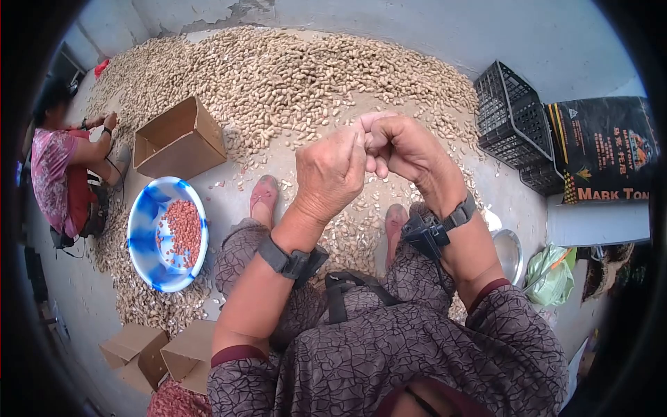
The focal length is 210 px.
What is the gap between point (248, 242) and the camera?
0.949 ft

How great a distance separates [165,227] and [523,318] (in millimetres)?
949

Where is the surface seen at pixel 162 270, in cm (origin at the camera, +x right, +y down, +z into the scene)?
(-64.6, 22.0, 54.6)

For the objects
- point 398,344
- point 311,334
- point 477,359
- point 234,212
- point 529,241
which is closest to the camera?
point 477,359

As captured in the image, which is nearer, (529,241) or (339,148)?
(339,148)

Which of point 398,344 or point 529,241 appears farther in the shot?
point 529,241

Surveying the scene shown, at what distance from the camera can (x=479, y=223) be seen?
0.773ft

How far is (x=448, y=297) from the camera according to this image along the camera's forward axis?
33.4 centimetres

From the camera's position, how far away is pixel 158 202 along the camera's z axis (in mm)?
552

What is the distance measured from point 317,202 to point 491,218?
2.715 ft

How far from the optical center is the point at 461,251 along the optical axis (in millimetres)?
250

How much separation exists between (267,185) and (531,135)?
3.879ft

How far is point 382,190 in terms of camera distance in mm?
726

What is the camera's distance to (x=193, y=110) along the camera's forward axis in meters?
0.418

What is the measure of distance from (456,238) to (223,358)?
0.323 metres

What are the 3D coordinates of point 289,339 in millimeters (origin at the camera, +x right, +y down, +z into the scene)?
(-85, 213, 296)

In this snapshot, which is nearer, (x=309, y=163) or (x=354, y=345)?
(x=309, y=163)

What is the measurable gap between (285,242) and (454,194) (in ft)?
0.651

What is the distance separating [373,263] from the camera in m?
0.683

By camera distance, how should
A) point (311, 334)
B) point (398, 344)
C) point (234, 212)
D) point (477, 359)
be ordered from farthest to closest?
point (234, 212) → point (311, 334) → point (398, 344) → point (477, 359)

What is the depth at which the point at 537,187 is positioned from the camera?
0.772 m

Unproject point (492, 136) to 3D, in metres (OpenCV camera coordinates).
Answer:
(0.629, -0.301, 0.685)

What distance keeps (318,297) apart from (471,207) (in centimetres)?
30.9
